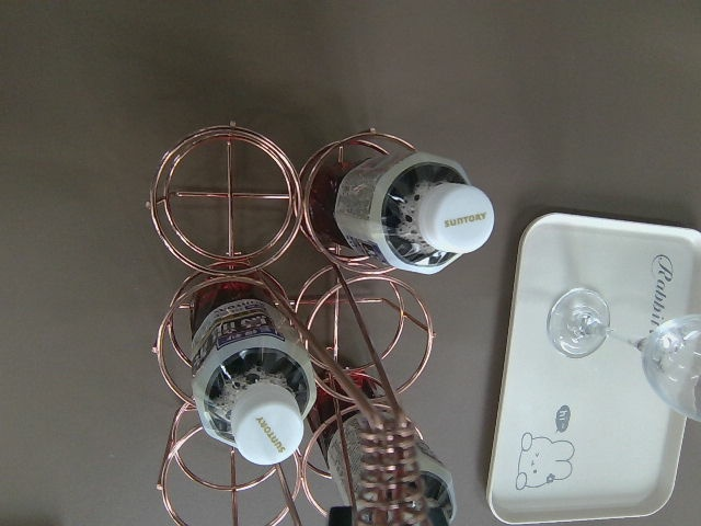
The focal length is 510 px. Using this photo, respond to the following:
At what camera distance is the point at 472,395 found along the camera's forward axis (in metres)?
0.487

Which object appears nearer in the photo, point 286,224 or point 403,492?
point 403,492

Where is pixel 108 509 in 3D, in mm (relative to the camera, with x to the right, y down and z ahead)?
(-200, 201, 420)

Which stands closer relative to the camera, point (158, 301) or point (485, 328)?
point (158, 301)

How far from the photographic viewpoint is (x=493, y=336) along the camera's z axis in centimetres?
48.5

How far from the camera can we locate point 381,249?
0.922ft

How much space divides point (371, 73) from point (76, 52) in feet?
0.748

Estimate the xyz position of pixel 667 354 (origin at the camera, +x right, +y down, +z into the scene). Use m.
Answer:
(0.223, 0.063, 0.359)

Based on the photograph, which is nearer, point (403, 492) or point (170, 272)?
point (403, 492)

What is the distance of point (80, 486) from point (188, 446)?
89 millimetres

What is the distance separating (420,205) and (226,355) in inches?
4.97

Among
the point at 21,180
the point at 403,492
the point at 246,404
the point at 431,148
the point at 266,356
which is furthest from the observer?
the point at 431,148

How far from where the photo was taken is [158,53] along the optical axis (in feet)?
1.280

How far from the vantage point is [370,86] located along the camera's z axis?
43.1 cm

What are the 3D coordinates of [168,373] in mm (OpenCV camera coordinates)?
(-149, 87, 415)

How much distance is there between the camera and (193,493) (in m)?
0.435

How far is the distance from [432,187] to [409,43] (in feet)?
0.762

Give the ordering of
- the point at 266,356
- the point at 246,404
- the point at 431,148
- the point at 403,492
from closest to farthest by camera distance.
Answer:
the point at 403,492
the point at 246,404
the point at 266,356
the point at 431,148

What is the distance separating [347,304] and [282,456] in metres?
0.228

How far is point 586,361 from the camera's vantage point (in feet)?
1.680

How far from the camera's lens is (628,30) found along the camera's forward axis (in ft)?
1.579

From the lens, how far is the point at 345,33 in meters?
0.421

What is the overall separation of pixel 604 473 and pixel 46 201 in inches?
22.91
